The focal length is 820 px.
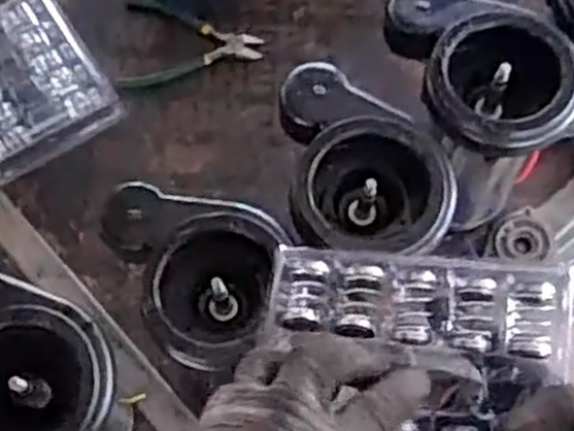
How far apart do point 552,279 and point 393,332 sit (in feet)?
0.281

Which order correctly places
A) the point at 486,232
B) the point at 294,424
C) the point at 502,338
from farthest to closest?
the point at 486,232 → the point at 502,338 → the point at 294,424

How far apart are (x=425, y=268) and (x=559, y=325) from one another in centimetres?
7.4

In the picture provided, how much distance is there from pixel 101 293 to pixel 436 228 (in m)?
0.335

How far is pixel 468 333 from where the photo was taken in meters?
0.431

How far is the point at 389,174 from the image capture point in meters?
0.650

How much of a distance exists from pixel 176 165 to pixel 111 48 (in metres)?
0.150

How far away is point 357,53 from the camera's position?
86.3 cm

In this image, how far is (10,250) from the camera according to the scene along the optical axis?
786 millimetres

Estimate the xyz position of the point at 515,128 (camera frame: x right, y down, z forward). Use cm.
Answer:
(17.4, -6.5, 64.3)

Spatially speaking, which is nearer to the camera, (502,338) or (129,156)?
(502,338)

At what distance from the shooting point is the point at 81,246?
31.25 inches

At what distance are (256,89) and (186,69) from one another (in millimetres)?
75

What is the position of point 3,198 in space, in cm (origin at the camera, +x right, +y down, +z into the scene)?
(-27.8, -1.6, 80.3)

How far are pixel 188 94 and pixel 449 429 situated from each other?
0.532m

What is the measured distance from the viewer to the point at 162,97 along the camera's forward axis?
0.854 meters

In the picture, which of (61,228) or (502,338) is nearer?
(502,338)

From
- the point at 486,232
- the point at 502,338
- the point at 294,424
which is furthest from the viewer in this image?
the point at 486,232

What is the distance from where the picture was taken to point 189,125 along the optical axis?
84.6cm

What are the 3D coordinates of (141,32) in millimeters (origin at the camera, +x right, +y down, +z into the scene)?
(-155, -192, 891)

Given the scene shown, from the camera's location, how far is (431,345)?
1.420 ft

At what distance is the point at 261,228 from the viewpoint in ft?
1.983

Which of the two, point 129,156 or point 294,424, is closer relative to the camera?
point 294,424
